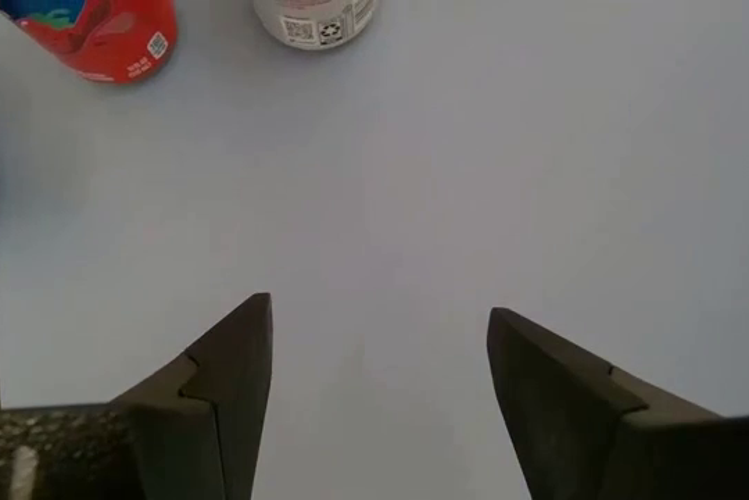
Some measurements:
The lateral offset of the can near x=312, y=25 from the gripper fingertips is 1.1 inches left.
Depth-wise, along the approach, the can near x=312, y=25 lies in front of the fingers by 5.5 inches.
In gripper coordinates, the vertical delta from the gripper's pointing axis to the can near x=312, y=25 is 3.2 inches up.
